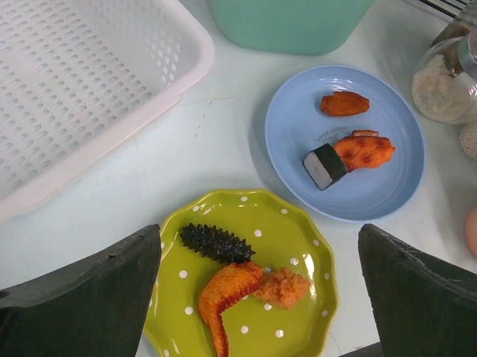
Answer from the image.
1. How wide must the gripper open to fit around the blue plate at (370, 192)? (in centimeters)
It's about 19.7 cm across.
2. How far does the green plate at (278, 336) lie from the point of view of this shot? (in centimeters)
33.2 cm from the camera.
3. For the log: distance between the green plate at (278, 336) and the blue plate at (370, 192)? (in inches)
Just about 7.6 in.
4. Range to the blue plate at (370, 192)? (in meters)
Approximately 0.402 m.
